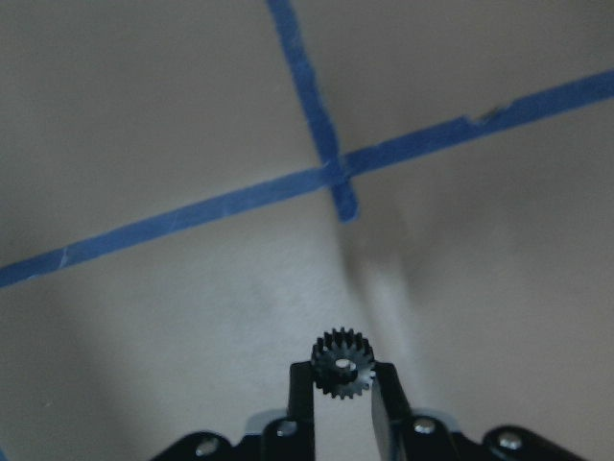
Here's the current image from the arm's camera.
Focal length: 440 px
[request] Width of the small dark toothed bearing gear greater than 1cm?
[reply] yes
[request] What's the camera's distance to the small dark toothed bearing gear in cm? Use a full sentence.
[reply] The scene depth at the small dark toothed bearing gear is 14.8cm.
